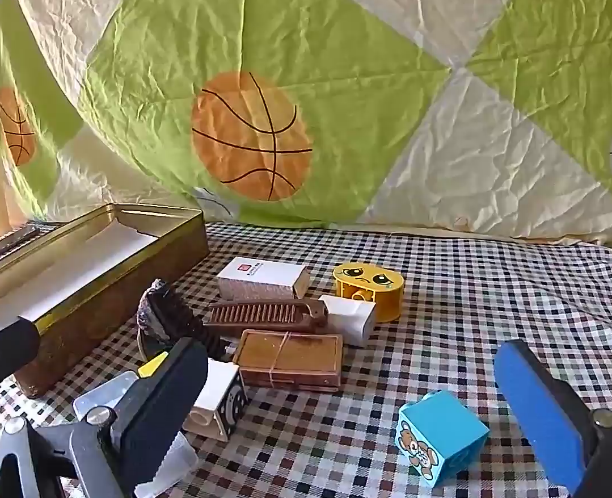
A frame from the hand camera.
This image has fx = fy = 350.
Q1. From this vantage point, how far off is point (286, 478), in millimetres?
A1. Its depth is about 158 millimeters.

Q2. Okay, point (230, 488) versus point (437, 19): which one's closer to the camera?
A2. I'd say point (230, 488).

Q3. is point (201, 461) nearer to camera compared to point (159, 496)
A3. no

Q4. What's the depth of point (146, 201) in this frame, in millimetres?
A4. Point (146, 201) sits about 511 millimeters away.

